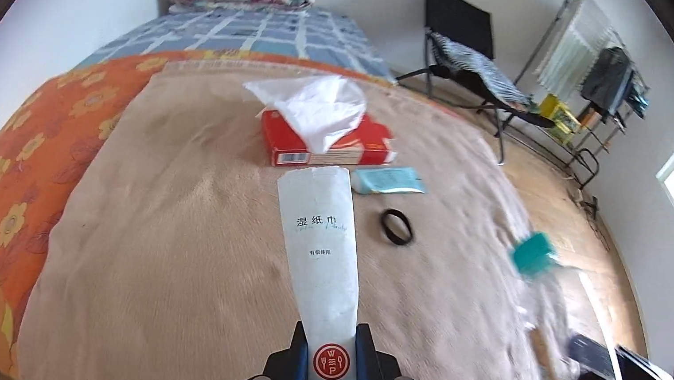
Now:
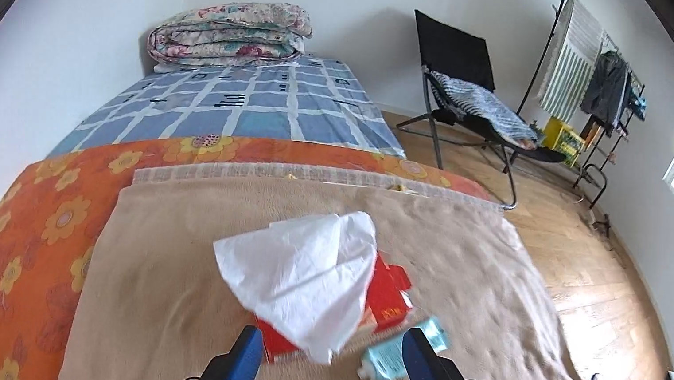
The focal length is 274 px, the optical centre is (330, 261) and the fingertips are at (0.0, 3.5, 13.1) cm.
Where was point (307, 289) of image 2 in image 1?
[312, 105]
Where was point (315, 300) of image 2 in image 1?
[317, 114]
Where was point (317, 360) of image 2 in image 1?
[315, 150]
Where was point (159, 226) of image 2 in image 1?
[187, 92]
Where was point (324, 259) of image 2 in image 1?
[326, 95]
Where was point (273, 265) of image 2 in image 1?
[289, 90]
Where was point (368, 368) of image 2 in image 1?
[355, 181]
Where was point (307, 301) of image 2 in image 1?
[312, 112]
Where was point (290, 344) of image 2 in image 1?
[295, 135]
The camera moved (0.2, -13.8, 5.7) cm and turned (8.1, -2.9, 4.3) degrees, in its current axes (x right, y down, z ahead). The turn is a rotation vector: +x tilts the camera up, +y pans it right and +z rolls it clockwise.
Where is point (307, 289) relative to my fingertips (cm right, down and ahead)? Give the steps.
Same point in image 1: (312, 105)
Lens distortion: too large to triangulate
Depth by eye ≈ 20.4 cm
Right of the camera = (x - centre x) * depth / focal length = (307 - 330) * 20.4 / 274 = -1.7 cm
Down from the camera = (y - centre y) * depth / focal length = (289 - 261) * 20.4 / 274 = 2.1 cm
From the fingertips = (right, down, depth) - fingertips = (-1.7, 2.1, 20.4) - (0.0, 3.5, 13.1) = (-1.7, -1.4, 7.3) cm
Between the fingers? no
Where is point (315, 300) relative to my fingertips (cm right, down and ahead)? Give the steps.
Same point in image 1: (317, 114)
Lens distortion: too large to triangulate
Depth by eye ≈ 20.4 cm
Right of the camera = (x - centre x) * depth / focal length = (315 - 330) * 20.4 / 274 = -1.1 cm
Down from the camera = (y - centre y) * depth / focal length = (300 - 261) * 20.4 / 274 = 2.9 cm
From the fingertips = (right, down, depth) - fingertips = (-1.1, 2.9, 20.4) - (0.0, 3.5, 13.1) = (-1.1, -0.6, 7.3) cm
Between the fingers? no
